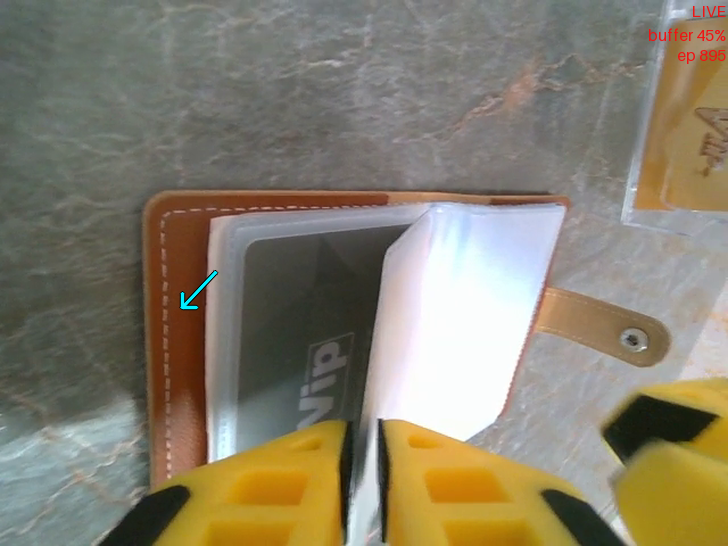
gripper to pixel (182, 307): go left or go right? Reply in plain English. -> Left, I think.
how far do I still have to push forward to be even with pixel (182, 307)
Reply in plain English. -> Looks like 0.007 m.
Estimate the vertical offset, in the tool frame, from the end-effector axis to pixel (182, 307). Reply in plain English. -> Just 0.027 m up.
